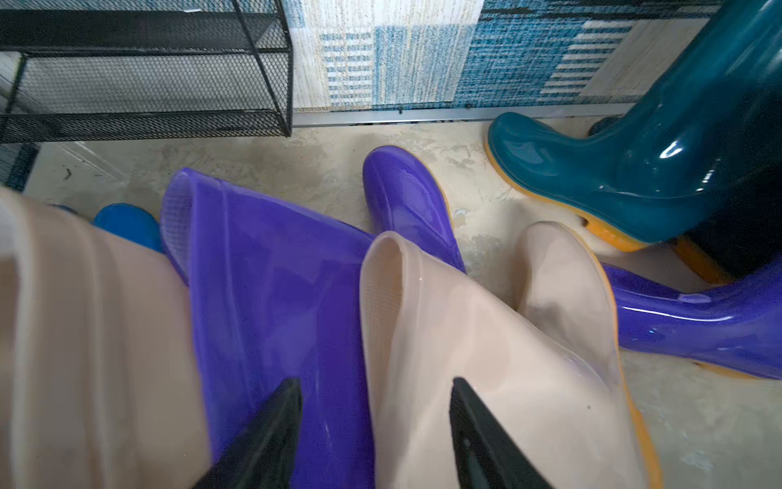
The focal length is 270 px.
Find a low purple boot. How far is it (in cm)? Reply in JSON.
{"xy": [405, 199], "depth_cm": 28.7}
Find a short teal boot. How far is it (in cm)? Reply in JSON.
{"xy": [647, 177], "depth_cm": 28.4}
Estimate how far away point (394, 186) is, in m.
0.29
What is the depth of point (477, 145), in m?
0.40
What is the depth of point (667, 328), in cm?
27.3
